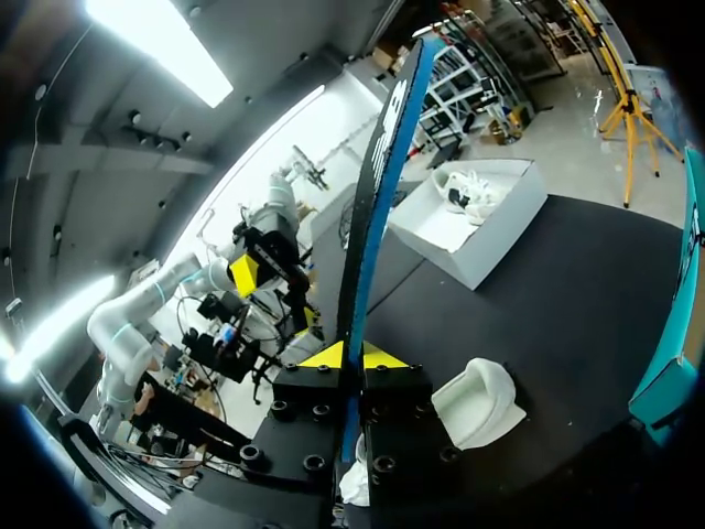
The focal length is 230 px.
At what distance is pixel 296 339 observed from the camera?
6.189ft

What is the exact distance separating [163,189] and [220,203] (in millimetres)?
1355

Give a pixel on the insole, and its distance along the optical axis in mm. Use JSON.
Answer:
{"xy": [380, 187], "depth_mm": 75}

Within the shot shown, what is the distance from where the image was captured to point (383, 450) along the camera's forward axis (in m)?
0.051

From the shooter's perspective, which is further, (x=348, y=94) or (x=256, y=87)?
(x=348, y=94)

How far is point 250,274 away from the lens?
0.208 meters

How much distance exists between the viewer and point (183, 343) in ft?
6.533

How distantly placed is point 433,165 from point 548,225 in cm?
315.7

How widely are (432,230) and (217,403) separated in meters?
4.202

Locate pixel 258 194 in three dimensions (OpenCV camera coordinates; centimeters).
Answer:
(-18.4, -12.6, 41.0)

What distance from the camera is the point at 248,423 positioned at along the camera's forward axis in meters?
1.954

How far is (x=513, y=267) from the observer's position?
0.356 m

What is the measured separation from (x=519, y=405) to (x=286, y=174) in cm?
166.8

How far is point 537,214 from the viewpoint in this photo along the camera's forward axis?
1.234ft

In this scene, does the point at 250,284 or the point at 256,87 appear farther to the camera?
the point at 256,87

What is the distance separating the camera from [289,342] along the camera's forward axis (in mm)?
1925

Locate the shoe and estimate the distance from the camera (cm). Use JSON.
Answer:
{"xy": [479, 402], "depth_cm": 21.0}

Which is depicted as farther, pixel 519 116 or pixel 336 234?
pixel 519 116

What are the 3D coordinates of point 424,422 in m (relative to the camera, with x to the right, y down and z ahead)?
(0.024, 0.055, 0.062)
